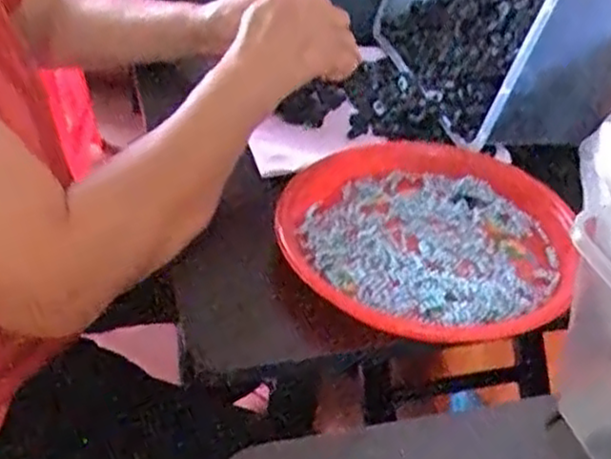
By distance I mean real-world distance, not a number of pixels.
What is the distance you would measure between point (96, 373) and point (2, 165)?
211mm

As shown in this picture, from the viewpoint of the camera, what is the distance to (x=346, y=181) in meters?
0.672

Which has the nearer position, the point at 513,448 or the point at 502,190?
the point at 513,448

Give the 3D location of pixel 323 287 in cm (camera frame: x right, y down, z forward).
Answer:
(1.4, 4.4, 56.2)

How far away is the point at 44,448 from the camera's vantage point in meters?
0.671

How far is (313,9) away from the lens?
27.46 inches

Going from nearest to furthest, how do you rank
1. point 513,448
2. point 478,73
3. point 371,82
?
point 513,448 < point 478,73 < point 371,82

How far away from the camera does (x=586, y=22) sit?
0.659 m

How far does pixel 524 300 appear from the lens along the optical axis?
1.808ft

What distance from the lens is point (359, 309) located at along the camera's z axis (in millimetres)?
549

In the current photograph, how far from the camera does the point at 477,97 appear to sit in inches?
28.81

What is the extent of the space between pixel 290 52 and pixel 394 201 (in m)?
0.175

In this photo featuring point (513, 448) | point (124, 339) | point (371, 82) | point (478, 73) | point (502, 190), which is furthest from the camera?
point (124, 339)

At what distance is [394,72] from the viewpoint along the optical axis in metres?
0.843

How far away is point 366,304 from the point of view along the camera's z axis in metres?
0.549

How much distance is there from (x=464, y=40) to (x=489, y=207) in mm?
235

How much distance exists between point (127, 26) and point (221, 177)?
33.3 cm

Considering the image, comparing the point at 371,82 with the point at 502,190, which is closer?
the point at 502,190

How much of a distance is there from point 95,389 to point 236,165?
0.234 meters

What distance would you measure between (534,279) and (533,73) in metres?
0.205

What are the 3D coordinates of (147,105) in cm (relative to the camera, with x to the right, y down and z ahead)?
(-20.7, -16.2, 98.7)

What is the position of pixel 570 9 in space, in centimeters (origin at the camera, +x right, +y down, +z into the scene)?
(22.9, -19.0, 64.0)

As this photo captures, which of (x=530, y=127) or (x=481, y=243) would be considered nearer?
(x=481, y=243)
